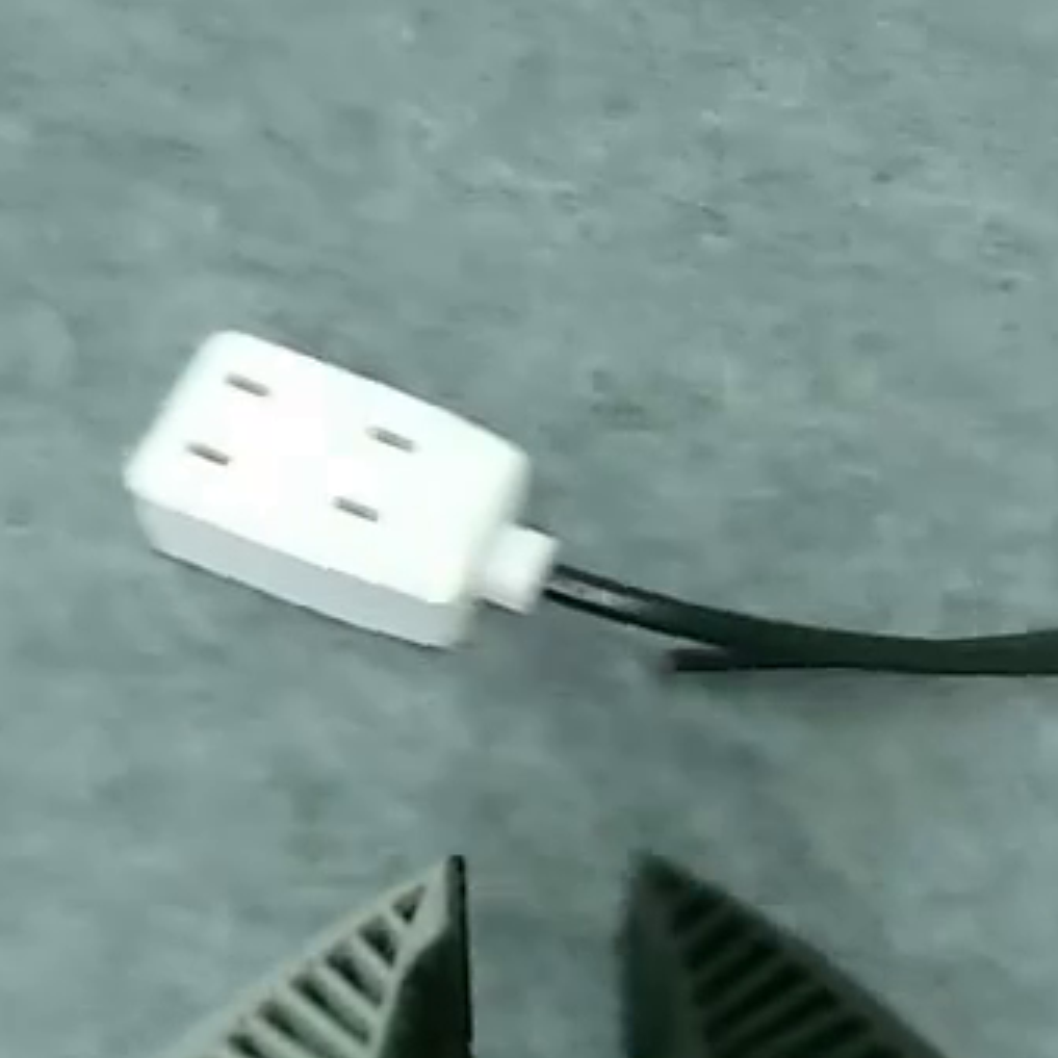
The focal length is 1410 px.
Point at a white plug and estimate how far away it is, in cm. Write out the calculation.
Pixel: (291, 475)
Opposite edges: (157, 425), (545, 573)
Size in the image = √((545 − 157)² + (573 − 425)²) = 415 px
Physical size ≈ 5.7 cm
Depth = focal length × physical size / size in the image = 1410 × 5.7 / 415 = 19.4 cm
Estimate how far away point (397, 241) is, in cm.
24.0
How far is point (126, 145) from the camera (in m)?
0.239
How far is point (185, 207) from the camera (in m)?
0.235
